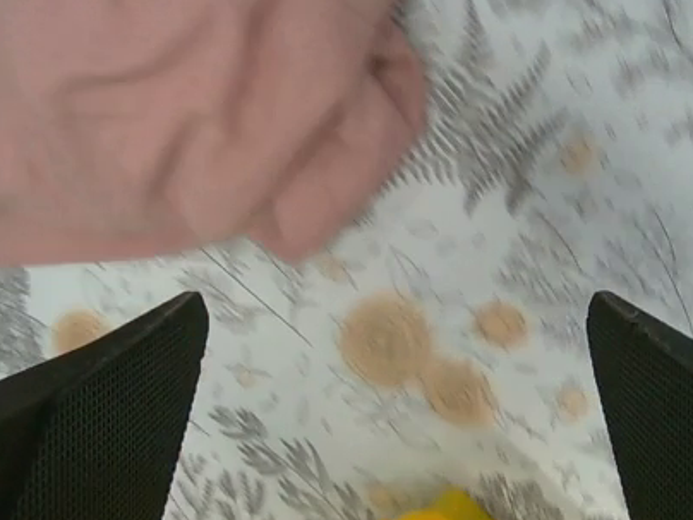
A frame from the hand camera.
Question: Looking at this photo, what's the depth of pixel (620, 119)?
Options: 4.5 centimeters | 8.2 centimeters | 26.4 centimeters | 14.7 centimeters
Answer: 26.4 centimeters

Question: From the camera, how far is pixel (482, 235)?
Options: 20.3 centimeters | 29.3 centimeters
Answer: 29.3 centimeters

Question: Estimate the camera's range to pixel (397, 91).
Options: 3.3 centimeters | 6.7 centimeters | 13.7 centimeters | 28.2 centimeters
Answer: 28.2 centimeters

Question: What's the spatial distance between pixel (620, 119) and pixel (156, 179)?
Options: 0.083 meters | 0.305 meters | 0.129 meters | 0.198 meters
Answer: 0.198 meters

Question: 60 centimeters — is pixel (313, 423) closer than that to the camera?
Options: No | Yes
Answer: Yes

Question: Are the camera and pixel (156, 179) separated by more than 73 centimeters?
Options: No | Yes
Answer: No

